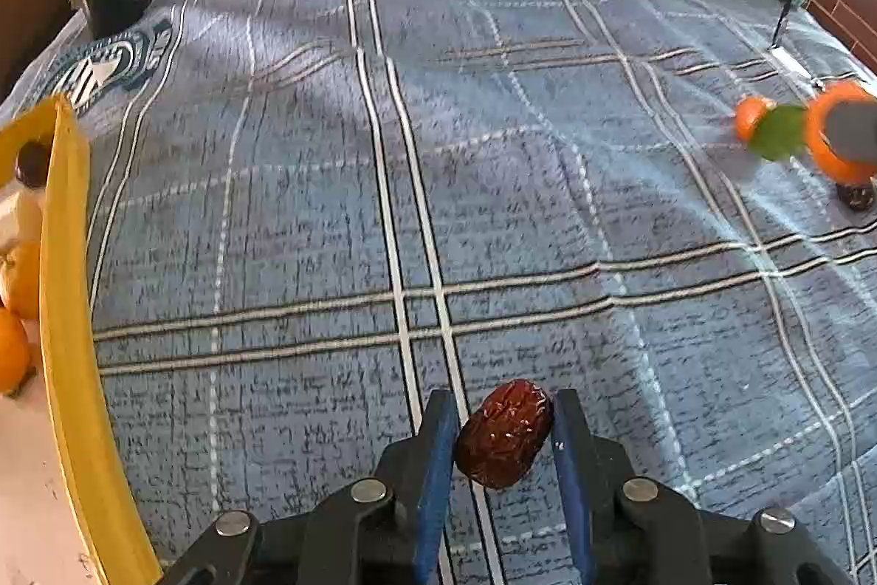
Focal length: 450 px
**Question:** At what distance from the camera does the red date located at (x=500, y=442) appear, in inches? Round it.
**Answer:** 4 inches.

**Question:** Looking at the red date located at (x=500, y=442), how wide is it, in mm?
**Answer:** 20 millimeters.

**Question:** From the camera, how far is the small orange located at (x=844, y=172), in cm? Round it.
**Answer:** 11 centimeters.

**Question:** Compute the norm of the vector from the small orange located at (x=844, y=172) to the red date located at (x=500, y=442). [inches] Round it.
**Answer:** 5 inches.

